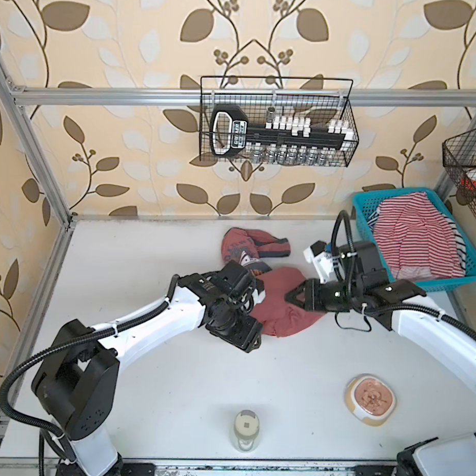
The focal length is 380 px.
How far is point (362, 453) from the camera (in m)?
0.808
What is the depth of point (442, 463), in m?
0.593
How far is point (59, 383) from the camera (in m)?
0.481
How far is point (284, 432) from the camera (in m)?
0.827
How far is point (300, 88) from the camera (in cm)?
92.9
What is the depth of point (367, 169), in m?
1.119
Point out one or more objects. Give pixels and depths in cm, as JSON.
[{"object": "small clear jar", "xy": [245, 432], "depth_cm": 72.5}, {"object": "beige round container pink lid", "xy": [371, 399], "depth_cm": 84.0}]
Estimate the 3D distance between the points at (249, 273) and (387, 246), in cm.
58.1
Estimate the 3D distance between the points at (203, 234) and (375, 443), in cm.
73.6
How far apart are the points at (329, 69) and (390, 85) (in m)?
0.164
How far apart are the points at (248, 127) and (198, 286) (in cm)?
40.8
